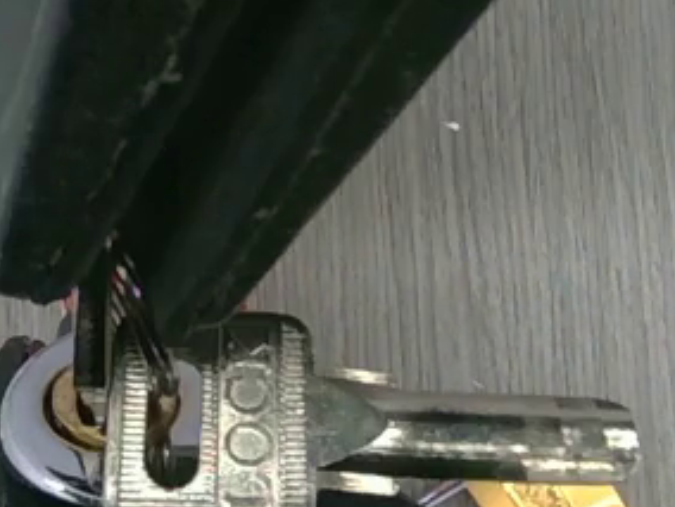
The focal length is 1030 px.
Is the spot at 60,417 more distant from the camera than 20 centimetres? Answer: no
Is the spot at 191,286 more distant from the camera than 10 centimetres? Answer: no
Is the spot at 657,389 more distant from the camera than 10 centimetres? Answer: yes
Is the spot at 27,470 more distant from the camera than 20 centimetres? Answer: no
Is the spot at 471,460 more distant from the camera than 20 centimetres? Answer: no
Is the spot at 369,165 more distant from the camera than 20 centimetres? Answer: yes
